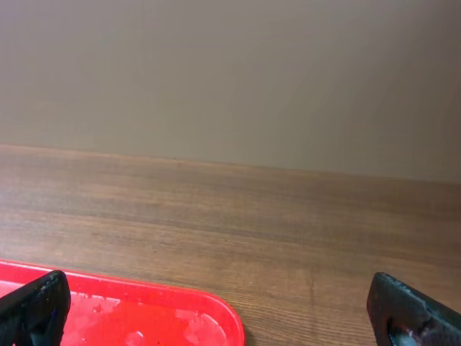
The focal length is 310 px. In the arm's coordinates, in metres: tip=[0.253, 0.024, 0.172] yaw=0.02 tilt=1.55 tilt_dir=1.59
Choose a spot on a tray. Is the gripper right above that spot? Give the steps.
Tray: pixel (127, 312)
Spot straight below the gripper: below the image
Gap right in the image ~ -0.080 m
Gap up in the image ~ 0.140 m
Image right, in the arm's axes = (cos(yaw), sin(yaw)) = (cos(0.02), sin(0.02)) = (1.000, 0.020)
Image up, in the arm's axes = (-sin(yaw), cos(yaw)) = (-0.020, 1.000)
Move = gap right * image right + gap up * image up = -0.080 * (1.000, 0.020) + 0.140 * (-0.020, 1.000) = (-0.083, 0.138) m
New position = tip + move = (0.253, 0.024) + (-0.083, 0.138) = (0.170, 0.162) m
Distance to move = sqrt((-0.083)**2 + 0.138**2) = 0.161 m
Lined up (within 0.02 m)? 0.161 >= 0.02, so no
